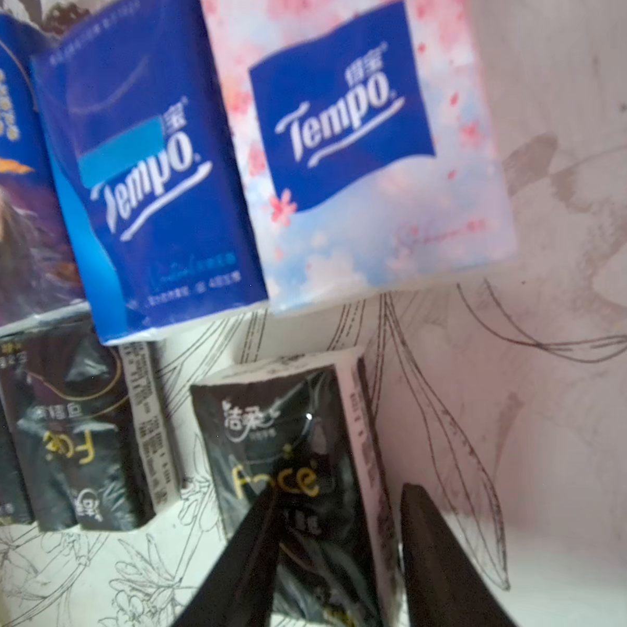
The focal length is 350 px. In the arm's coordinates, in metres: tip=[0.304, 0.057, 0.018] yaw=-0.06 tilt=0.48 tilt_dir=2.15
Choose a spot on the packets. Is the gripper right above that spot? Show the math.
Packets: at (154, 180)
Going straight down, the gripper lands at: (344, 508)
Offset right in the image ~ -0.041 m
Offset up in the image ~ 0.078 m
Image right, in the arm's axes = (cos(yaw), sin(yaw)) = (cos(-0.06), sin(-0.06)) = (0.998, -0.060)
Image up, in the arm's axes = (-sin(yaw), cos(yaw)) = (0.060, 0.998)
Move = offset right * image right + offset up * image up = -0.041 * (0.998, -0.060) + 0.078 * (0.060, 0.998) = (-0.036, 0.080) m
Goal = tip + move = (0.304, 0.057) + (-0.036, 0.080) = (0.268, 0.137) m
Length of the move = sqrt((-0.036)**2 + 0.080**2) = 0.088 m
Lined up (within 0.02 m)? 0.088 >= 0.02, so no
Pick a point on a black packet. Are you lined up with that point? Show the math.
Black packet: at (283, 433)
Going straight down, the gripper lands at: (344, 508)
Offset right in the image ~ -0.012 m
Offset up in the image ~ 0.022 m
Image right, in the arm's axes = (cos(yaw), sin(yaw)) = (cos(-0.06), sin(-0.06)) = (0.998, -0.060)
Image up, in the arm's axes = (-sin(yaw), cos(yaw)) = (0.060, 0.998)
Move = offset right * image right + offset up * image up = -0.012 * (0.998, -0.060) + 0.022 * (0.060, 0.998) = (-0.011, 0.023) m
Goal = tip + move = (0.304, 0.057) + (-0.011, 0.023) = (0.293, 0.080) m
Length of the move = sqrt((-0.011)**2 + 0.023**2) = 0.025 m
Lined up (within 0.02 m)? 0.025 >= 0.02, so no
